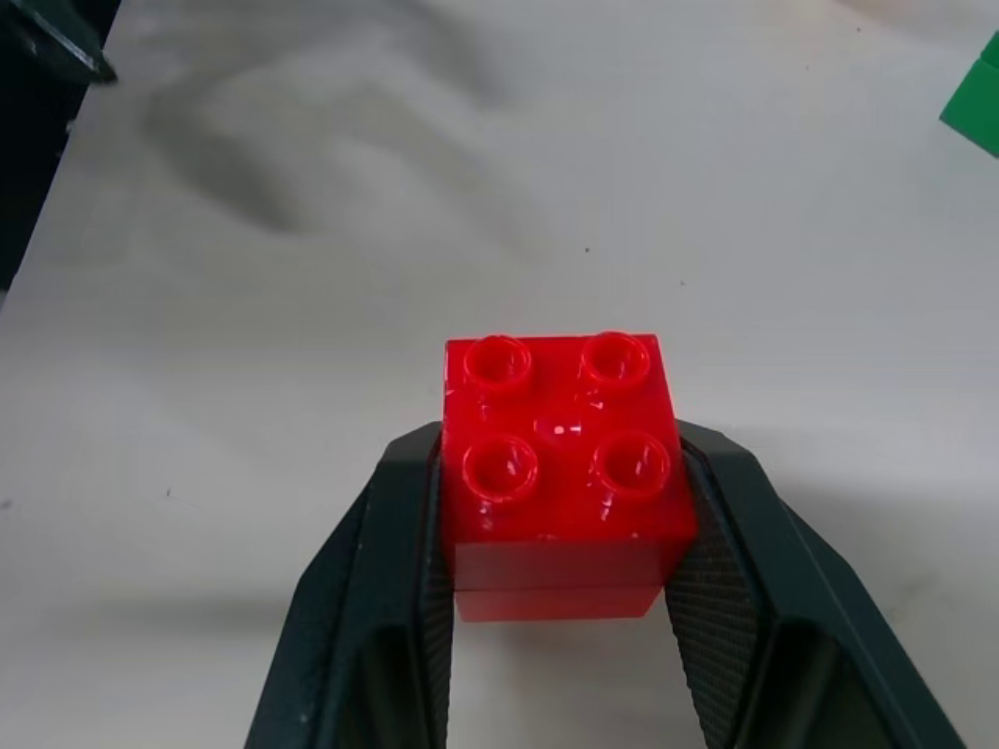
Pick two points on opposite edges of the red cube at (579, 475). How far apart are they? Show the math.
Real size: about 3.0 cm
Edge pixels: (440, 479), (684, 473)
Size in the image = sqrt((684 - 440)^2 + (479 - 473)^2) = 244 px
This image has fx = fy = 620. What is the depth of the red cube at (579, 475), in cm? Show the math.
Distance = focal length * real size / size in the image = 620 * 3.0 / 244 = 7.6 cm
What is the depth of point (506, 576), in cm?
8.2
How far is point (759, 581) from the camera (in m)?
0.061
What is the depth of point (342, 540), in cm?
6.7
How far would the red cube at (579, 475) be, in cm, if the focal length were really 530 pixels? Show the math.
Distance = focal length * real size / size in the image = 530 * 3.0 / 244 = 6.5 cm
